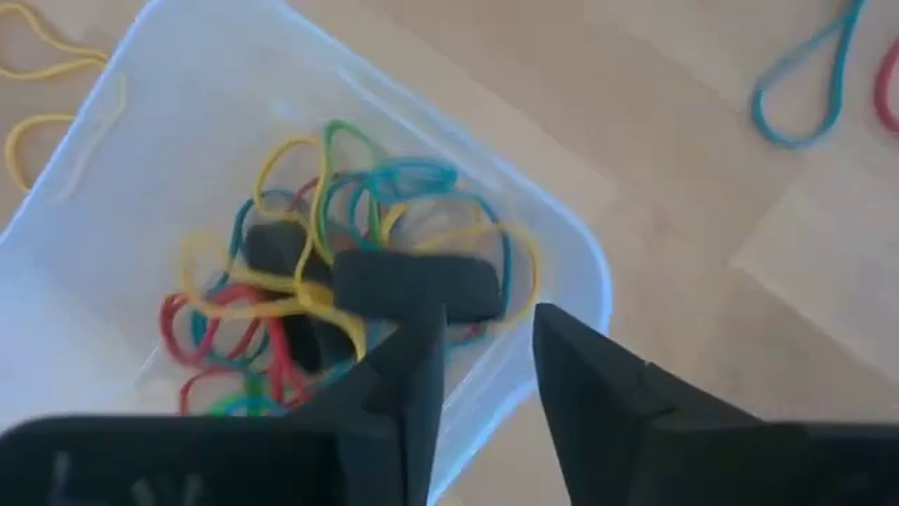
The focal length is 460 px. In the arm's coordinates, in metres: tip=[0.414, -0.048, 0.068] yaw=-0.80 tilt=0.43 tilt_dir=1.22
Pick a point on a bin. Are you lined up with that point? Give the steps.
Bin: pixel (562, 266)
Where the gripper would land: (507, 309)
Gap right in the image: about 0.020 m
Gap up in the image: about 0.016 m
Image right, in the arm's axes = (cos(yaw), sin(yaw)) = (cos(-0.80), sin(-0.80)) = (0.697, -0.717)
Image up, in the arm's axes = (-sin(yaw), cos(yaw)) = (0.717, 0.697)
Move = gap right * image right + gap up * image up = 0.020 * (0.697, -0.717) + 0.016 * (0.717, 0.697) = (0.025, -0.003) m
Goal = tip + move = (0.414, -0.048) + (0.025, -0.003) = (0.439, -0.051) m
Length of the move = sqrt(0.025^2 + (-0.003)^2) = 0.025 m
Lined up (within 0.02 m)? 0.025 >= 0.02, so no
